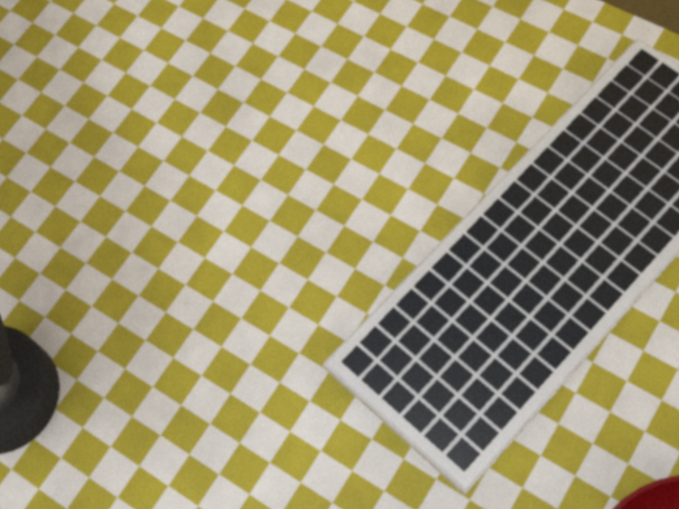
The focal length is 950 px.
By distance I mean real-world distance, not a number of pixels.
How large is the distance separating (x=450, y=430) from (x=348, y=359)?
0.084 metres

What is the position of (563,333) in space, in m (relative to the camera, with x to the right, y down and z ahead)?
(0.154, 0.055, 0.663)

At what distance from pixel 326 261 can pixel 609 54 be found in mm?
282

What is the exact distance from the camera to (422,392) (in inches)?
25.77

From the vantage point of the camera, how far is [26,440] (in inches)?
25.88

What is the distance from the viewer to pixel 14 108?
2.544ft

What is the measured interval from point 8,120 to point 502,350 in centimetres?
43.7

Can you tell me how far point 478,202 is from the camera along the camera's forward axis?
0.709 metres

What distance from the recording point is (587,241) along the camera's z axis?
2.259 feet

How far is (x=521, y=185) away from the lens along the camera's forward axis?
71.1 cm

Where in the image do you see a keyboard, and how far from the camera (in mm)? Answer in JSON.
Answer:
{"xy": [549, 262], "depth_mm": 684}

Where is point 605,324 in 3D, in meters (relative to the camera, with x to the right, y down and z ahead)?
(0.183, 0.049, 0.667)

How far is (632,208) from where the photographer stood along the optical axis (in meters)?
0.696

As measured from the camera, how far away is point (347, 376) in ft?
2.169
